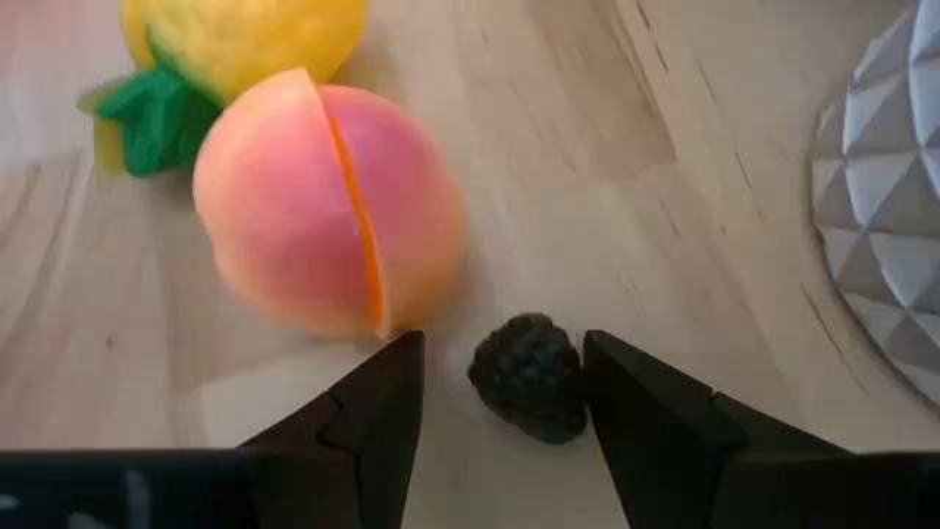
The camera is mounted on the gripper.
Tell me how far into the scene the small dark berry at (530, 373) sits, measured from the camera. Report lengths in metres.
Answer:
Around 0.097 m.
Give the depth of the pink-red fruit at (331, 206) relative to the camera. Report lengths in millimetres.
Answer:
It's 83 mm away.
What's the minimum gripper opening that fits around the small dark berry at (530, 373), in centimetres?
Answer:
Approximately 2.1 cm.
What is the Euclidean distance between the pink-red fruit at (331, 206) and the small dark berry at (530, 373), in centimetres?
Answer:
Around 5.1 cm, point to point.
